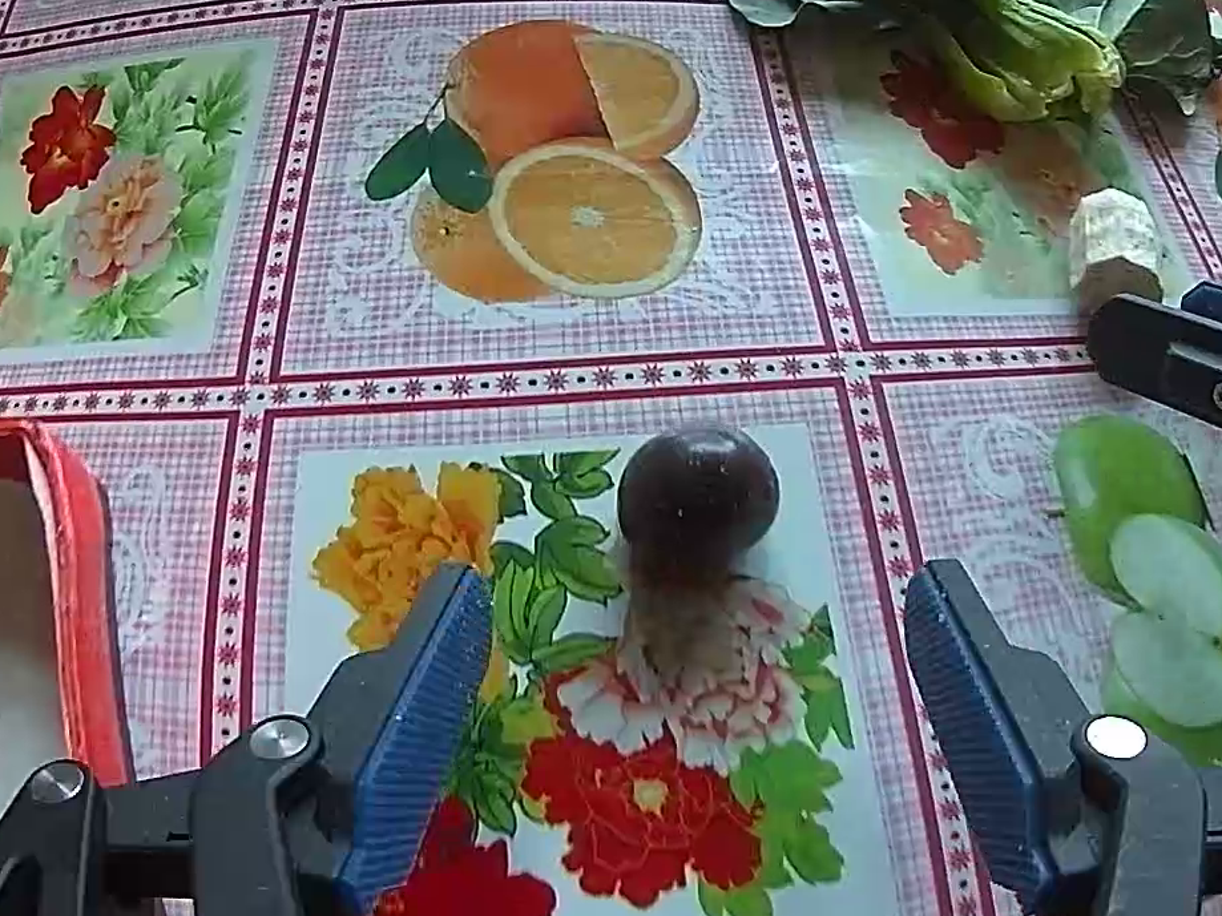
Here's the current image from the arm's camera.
* **required jaw opening for the dark round fruit located at (696, 489):** 2.6 cm
* **the green fruit located at (1117, 472) or the dark round fruit located at (696, 489) farther away:** The green fruit
